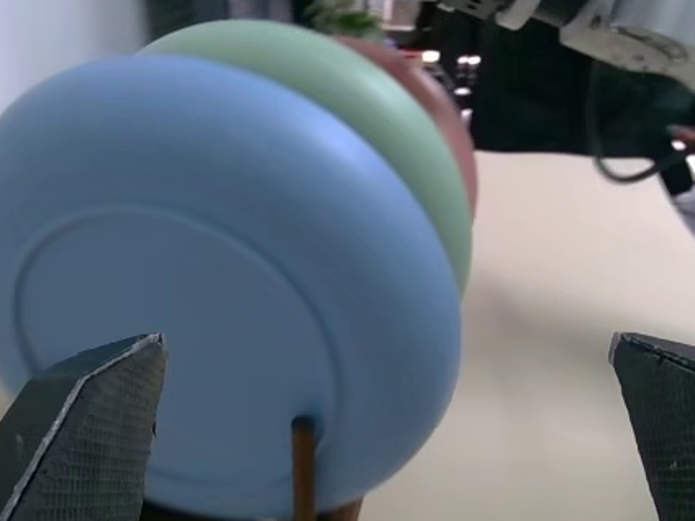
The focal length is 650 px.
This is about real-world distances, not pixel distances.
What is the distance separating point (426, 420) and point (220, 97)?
4.88 inches

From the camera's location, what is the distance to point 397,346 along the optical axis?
0.648ft

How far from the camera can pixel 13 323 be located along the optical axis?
0.734 feet

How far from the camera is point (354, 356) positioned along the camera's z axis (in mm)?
199

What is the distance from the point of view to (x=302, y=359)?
20.3 cm

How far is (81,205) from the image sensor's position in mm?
194

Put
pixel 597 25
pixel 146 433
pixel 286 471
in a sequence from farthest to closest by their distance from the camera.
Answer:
pixel 597 25 > pixel 286 471 > pixel 146 433

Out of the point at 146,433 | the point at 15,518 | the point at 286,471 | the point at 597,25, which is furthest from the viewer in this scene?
the point at 597,25

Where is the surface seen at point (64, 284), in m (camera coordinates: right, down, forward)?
(-0.094, 0.008, 0.211)

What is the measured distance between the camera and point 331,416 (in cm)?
21.3

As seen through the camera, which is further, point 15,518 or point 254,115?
point 254,115

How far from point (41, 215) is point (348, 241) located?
97mm

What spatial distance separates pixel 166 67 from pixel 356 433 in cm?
13.0

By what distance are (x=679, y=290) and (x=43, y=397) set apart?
0.48 m

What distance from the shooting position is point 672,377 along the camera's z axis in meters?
0.09

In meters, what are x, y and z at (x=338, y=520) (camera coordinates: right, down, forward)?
(-0.004, 0.110, 0.266)

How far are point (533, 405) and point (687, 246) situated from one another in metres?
0.27

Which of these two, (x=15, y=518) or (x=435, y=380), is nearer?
(x=15, y=518)

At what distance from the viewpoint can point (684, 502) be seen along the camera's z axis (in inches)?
3.20

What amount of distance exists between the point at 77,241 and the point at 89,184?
0.071 ft

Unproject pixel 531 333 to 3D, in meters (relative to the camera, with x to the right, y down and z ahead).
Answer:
(0.117, 0.047, 0.412)

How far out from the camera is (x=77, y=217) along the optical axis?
196 millimetres
